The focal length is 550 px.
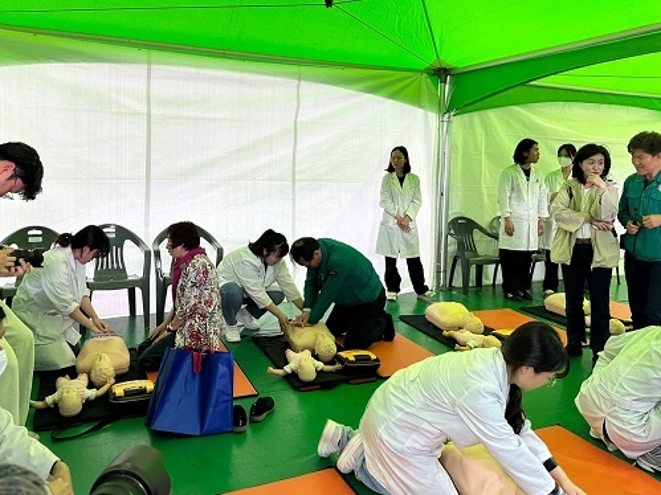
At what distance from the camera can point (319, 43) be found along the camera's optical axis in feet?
15.5

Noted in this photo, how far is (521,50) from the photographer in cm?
476

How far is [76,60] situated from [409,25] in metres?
2.70

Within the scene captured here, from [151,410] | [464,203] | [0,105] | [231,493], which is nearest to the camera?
[231,493]

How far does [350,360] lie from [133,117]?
2.75 meters

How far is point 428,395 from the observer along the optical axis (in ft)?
6.41

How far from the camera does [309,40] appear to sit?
467cm

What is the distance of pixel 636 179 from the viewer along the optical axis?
342cm

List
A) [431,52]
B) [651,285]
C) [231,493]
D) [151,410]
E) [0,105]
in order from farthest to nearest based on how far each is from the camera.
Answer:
[431,52]
[0,105]
[651,285]
[151,410]
[231,493]

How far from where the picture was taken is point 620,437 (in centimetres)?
251

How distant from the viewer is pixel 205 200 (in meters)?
4.92

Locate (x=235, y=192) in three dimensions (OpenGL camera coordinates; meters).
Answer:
(-0.87, 0.50, -5.02)

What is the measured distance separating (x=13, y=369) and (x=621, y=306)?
528 cm

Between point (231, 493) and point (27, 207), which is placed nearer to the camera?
point (231, 493)

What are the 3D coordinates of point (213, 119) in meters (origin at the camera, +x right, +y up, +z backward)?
(-1.03, 1.13, -4.87)

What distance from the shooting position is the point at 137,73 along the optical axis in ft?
15.0

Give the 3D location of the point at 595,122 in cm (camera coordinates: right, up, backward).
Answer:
(320, 151, -670)

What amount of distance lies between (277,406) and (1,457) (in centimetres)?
172

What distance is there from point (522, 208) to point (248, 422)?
3.79m

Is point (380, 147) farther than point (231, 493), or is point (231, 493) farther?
point (380, 147)

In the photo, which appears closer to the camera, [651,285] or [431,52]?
[651,285]

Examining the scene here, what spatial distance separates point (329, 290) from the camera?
12.6ft

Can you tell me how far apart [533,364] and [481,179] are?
4673 mm
